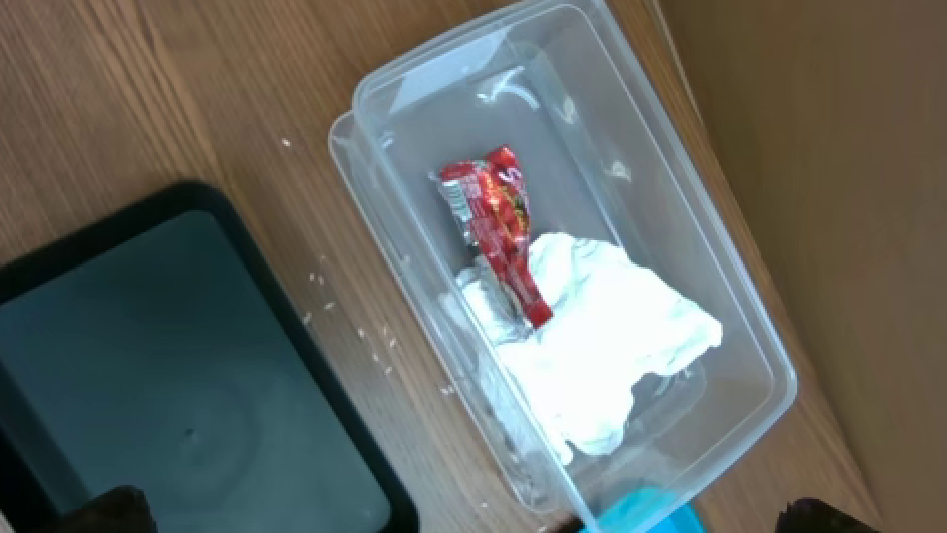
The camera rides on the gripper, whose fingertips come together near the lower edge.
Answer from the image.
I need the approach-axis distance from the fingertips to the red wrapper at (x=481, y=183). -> Estimated 15.2 in.
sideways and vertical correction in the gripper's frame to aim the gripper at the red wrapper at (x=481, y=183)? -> Move the gripper 0.3 in right and 2.5 in down.
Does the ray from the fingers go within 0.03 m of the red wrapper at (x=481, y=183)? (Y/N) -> N
